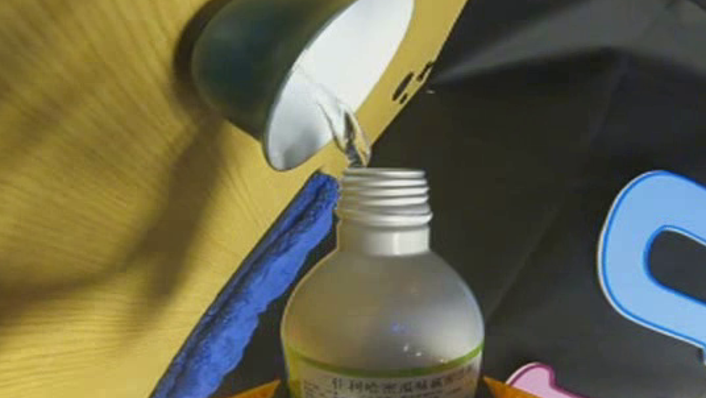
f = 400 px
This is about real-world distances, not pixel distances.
<question>Can you estimate how far the point at (627, 327) is from the point at (459, 294)? Use a full sentence.</question>
<answer>The direct distance between the point at (459, 294) and the point at (627, 327) works out to 19.0 inches.</answer>
<question>In terms of depth, which comes first from the camera: the point at (631, 262) or the point at (158, 204)? Use a full sentence.</question>
<answer>Depth-wise, of the point at (631, 262) and the point at (158, 204), the nearer is the point at (158, 204).</answer>
<question>Give me the range from the camera to the point at (91, 229). Use a full sentence.</question>
<answer>Relative to the camera, the point at (91, 229) sits at a depth of 5.4 inches.</answer>
<question>closer to camera: the point at (459, 294) or the point at (640, 3)? Use a full sentence.</question>
<answer>In the depth comparison of the point at (459, 294) and the point at (640, 3), the closer one is the point at (459, 294).</answer>
<question>Is the point at (468, 268) less than 30 inches out from the lens? Reply YES or NO.</question>
<answer>YES.</answer>
<question>In this photo, does the point at (627, 327) lie less than 40 inches from the point the shot was taken from? Reply YES or NO.</question>
<answer>YES.</answer>
